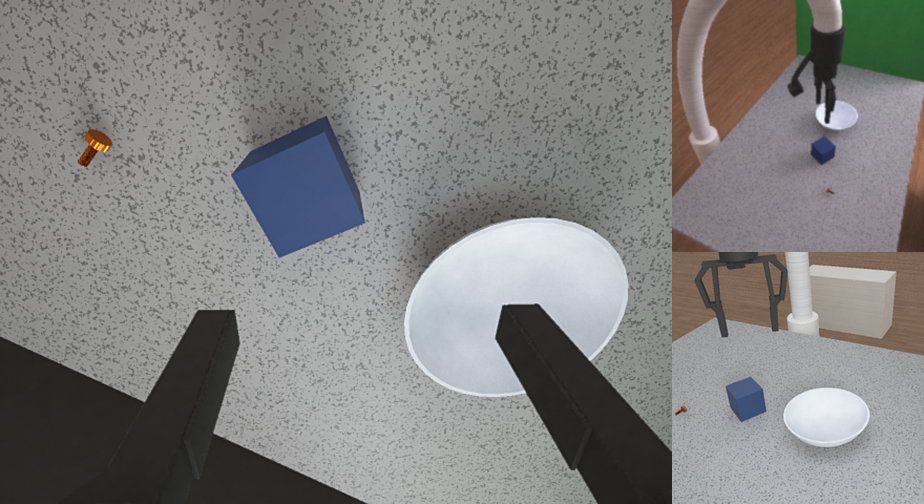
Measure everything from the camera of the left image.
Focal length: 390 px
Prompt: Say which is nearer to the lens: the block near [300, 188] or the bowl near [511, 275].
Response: block

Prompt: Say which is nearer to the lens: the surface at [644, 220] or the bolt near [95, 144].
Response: bolt near [95, 144]

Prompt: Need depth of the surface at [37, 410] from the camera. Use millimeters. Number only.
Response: 521

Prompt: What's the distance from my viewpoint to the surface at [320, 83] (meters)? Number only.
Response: 0.231

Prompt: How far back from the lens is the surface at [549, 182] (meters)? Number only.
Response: 0.259

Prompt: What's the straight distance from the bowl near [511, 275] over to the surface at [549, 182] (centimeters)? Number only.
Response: 7.0

